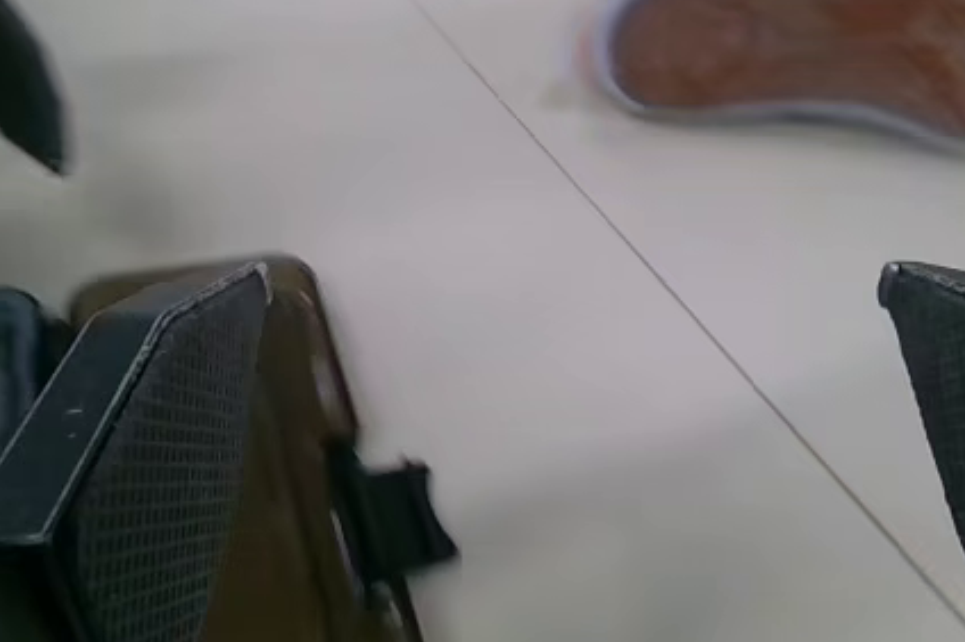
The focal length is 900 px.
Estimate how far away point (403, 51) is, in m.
0.483
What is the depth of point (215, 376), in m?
0.085
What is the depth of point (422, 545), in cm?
25.3
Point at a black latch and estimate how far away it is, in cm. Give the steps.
Location: (394, 531)
Opposite edges: (342, 525), (428, 495)
Span in pixels = sqrt((428 - 342)^2 + (525 - 495)^2) = 91 px
Physical span ≈ 2.7 cm
Distance = focal length * physical span / span in pixels = 900 * 2.7 / 91 = 26.7 cm
